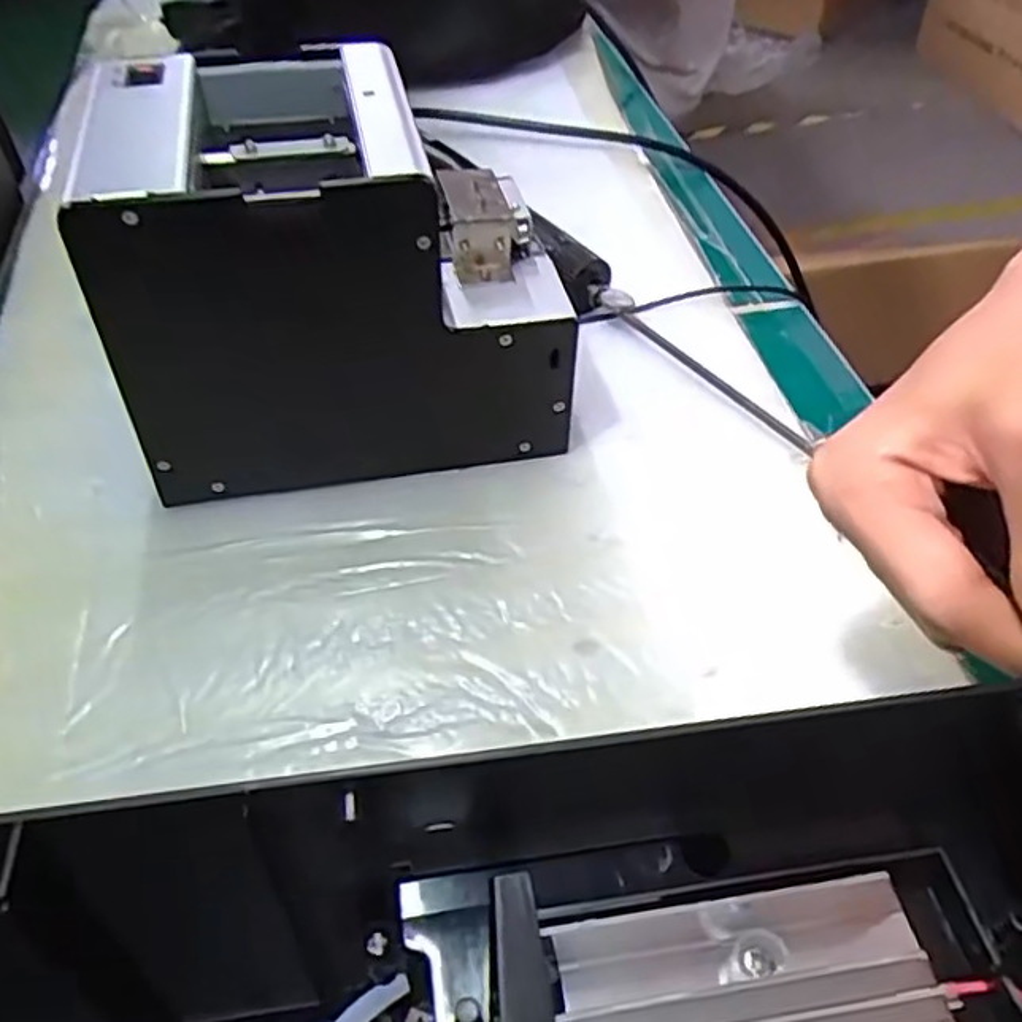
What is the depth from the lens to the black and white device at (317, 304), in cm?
39.3
